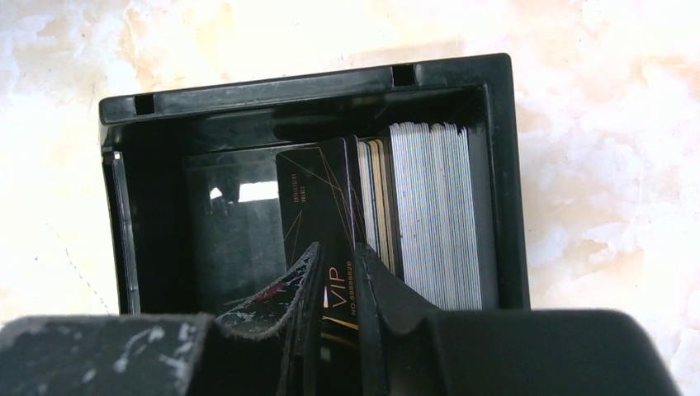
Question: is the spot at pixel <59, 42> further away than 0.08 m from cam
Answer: yes

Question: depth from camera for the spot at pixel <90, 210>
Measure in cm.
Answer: Somewhere near 20.7 cm.

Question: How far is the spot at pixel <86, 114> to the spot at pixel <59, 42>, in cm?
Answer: roughly 4.5 cm

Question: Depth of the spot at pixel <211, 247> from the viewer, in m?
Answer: About 0.201 m.

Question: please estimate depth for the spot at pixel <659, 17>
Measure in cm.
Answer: 18.3 cm or so.

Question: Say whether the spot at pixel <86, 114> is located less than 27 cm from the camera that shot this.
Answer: yes

